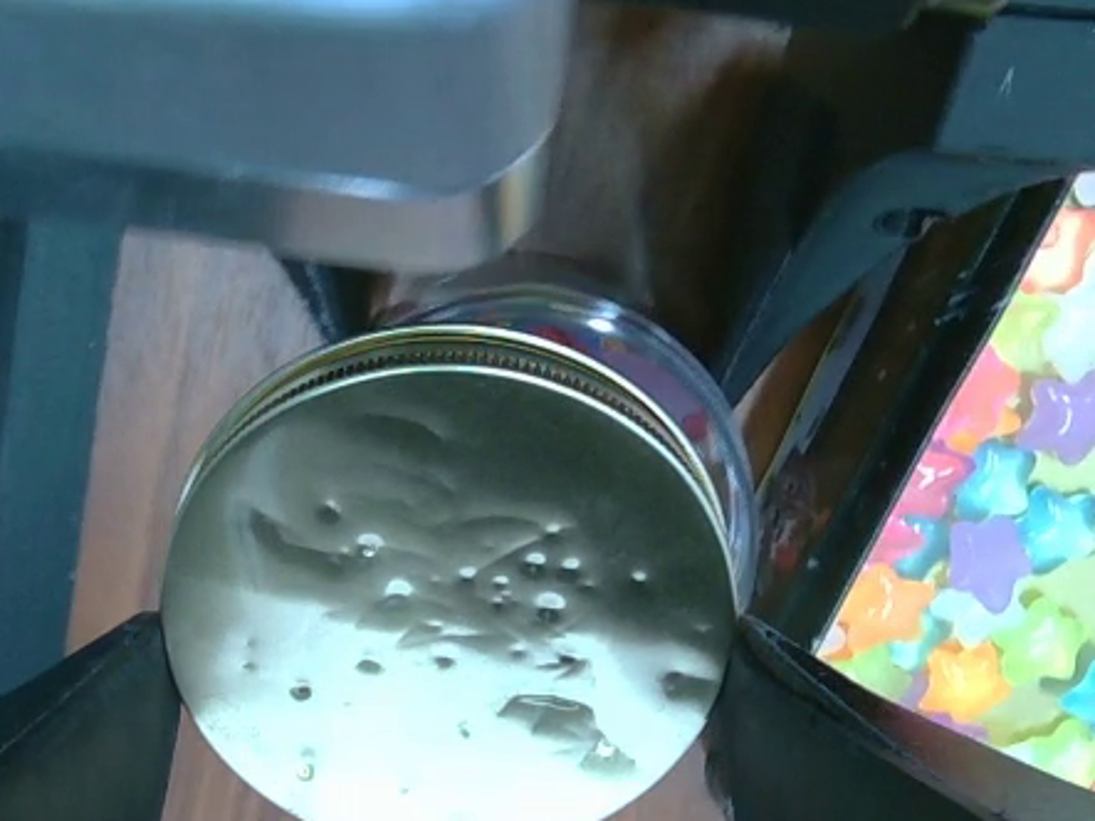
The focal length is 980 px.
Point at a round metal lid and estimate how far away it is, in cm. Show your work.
Pixel: (451, 589)
Opposite edges: (164, 618), (732, 595)
Apparent span = √((732 − 164)² + (618 − 595)²) = 568 px
Actual span ≈ 8.1 cm
Depth = focal length × actual span ÷ apparent span = 980 × 8.1 ÷ 568 = 14.0 cm
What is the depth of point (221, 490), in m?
0.13
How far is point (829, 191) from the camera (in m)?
0.12
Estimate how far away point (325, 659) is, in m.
0.14
